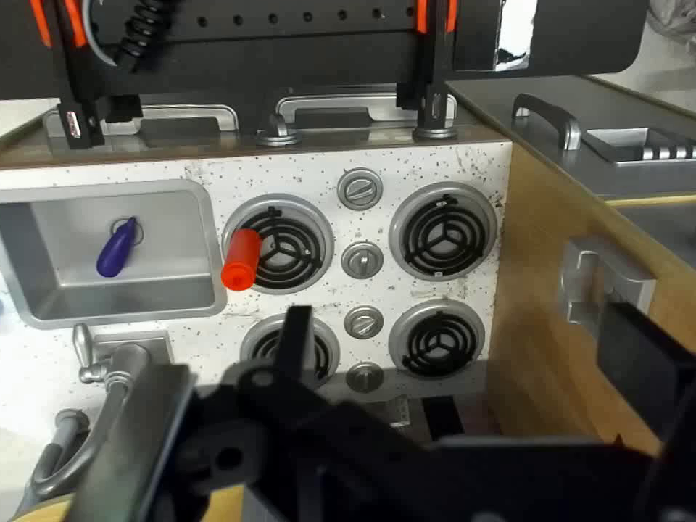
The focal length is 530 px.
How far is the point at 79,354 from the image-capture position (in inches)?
25.08

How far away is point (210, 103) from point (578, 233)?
0.467m

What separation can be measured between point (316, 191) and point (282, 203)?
0.133 ft

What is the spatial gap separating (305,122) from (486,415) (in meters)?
0.455

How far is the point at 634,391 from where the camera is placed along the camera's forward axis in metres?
0.134

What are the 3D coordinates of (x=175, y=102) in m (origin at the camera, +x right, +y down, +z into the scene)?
(-0.216, -0.199, 0.677)

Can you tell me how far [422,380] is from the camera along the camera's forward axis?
29.04 inches

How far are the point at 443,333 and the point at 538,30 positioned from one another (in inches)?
14.78

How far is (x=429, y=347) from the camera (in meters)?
0.709

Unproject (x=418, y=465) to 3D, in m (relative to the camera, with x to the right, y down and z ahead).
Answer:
(0.011, 0.031, 0.080)

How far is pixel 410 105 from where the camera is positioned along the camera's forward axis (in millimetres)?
596

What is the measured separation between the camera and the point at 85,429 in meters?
0.698

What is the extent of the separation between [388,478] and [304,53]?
20.18 inches

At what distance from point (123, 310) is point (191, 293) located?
80mm

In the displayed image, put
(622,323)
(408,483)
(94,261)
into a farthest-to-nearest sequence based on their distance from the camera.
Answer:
(94,261), (622,323), (408,483)

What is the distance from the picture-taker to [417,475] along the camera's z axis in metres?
0.078

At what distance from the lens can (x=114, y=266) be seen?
678 mm

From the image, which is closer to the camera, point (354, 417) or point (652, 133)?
point (354, 417)

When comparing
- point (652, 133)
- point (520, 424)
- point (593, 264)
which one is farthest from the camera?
point (520, 424)

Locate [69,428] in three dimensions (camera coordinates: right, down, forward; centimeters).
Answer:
(-34.5, 20.9, 67.7)

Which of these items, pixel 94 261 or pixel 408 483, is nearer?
pixel 408 483

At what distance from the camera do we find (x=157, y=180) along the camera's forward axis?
589 millimetres

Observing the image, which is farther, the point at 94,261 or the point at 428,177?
the point at 94,261
